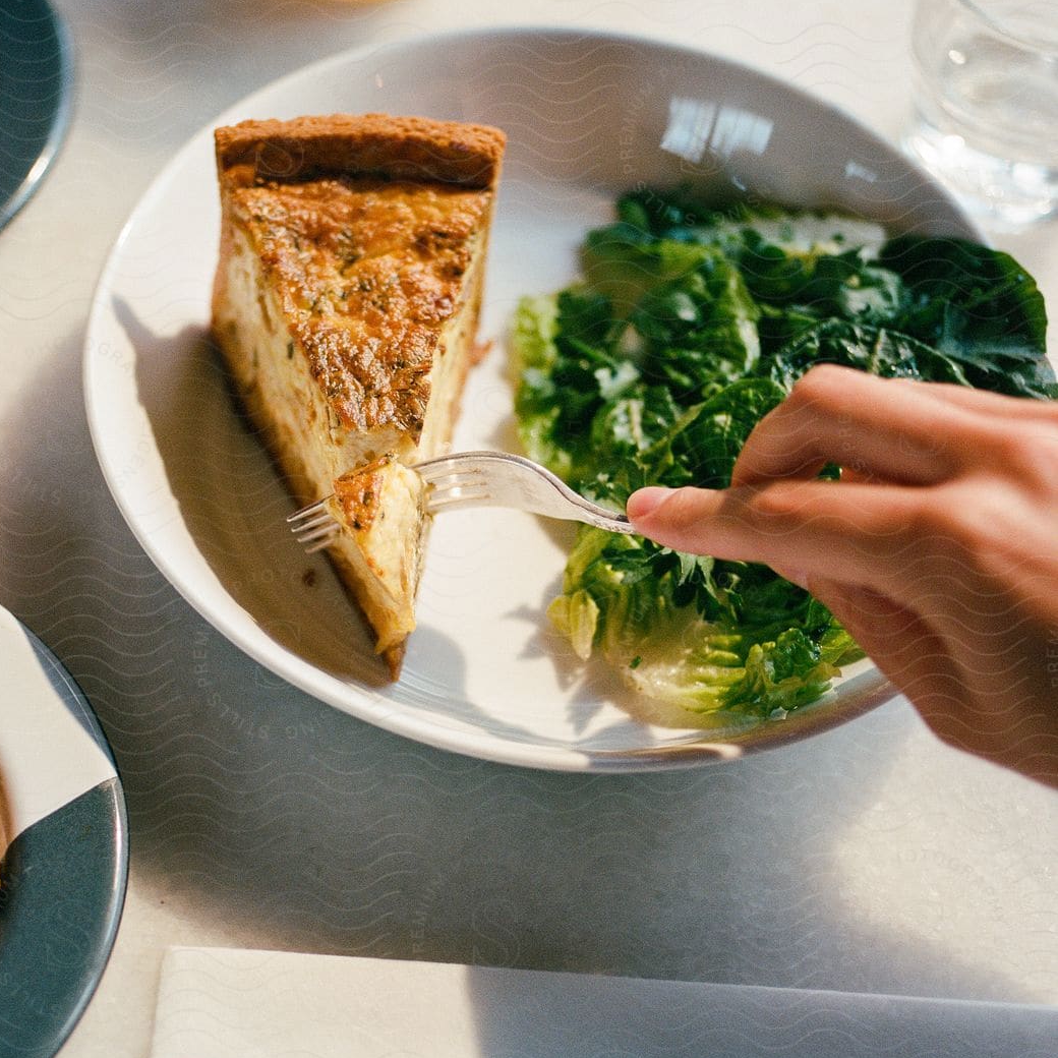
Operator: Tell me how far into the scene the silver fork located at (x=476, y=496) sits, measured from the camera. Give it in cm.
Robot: The silver fork located at (x=476, y=496) sits about 42.4 cm away.
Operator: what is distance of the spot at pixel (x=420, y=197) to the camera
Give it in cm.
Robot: 45.9 cm or so.
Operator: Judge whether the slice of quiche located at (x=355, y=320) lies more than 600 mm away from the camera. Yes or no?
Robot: No
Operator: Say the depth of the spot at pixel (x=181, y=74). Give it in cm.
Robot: Looks like 53.1 cm.
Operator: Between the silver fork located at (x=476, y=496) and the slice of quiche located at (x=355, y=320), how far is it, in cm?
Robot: Estimated: 5.3 cm.
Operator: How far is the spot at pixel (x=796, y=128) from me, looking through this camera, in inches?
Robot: The camera is 19.2 in from the spot at pixel (x=796, y=128).
